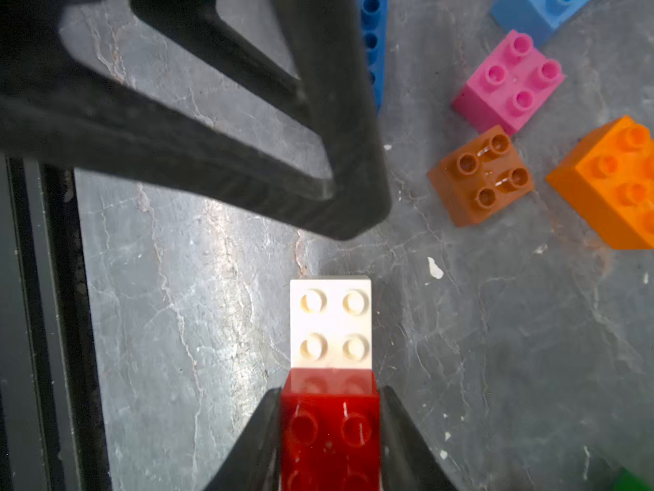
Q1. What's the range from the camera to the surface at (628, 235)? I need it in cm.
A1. It's roughly 12.5 centimeters from the lens.

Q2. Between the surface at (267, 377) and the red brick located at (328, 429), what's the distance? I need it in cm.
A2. I get 6.9 centimeters.

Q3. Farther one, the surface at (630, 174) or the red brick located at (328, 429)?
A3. Looks like the surface at (630, 174).

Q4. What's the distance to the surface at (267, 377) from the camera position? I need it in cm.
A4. I'd estimate 14.6 centimeters.

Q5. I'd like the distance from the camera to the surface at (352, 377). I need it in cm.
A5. The surface at (352, 377) sits about 9.8 centimeters away.

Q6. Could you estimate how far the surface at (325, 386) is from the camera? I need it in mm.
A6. About 93 millimeters from the camera.

